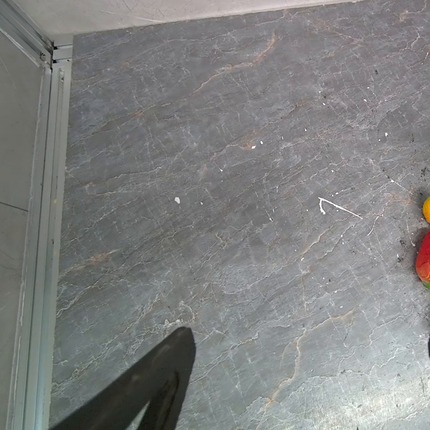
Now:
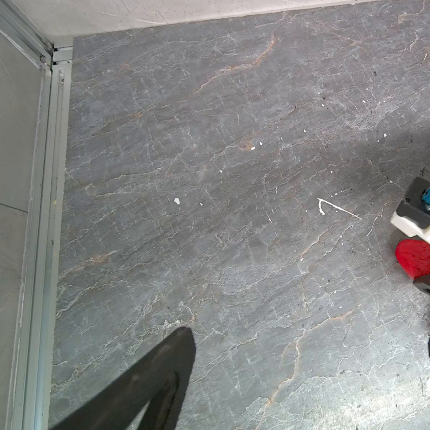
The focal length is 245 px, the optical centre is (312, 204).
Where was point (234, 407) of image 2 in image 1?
[234, 406]
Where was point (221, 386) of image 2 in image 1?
[221, 386]
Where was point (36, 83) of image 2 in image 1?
[36, 82]
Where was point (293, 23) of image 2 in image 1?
[294, 21]
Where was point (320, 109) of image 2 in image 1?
[320, 108]
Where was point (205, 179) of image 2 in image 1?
[206, 178]
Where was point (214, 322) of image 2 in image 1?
[215, 322]
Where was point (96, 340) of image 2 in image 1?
[96, 339]
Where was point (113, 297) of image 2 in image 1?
[113, 296]
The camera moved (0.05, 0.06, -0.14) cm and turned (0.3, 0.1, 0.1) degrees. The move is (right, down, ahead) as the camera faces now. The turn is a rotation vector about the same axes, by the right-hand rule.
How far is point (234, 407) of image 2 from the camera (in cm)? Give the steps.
Match in image 1: (234, 406)
Lens distortion: small, but non-square pixels can throw off triangulation
Depth ≈ 28.2 cm
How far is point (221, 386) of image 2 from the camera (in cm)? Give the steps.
Match in image 1: (221, 386)
Lens distortion: small, but non-square pixels can throw off triangulation
Depth ≈ 28.8 cm
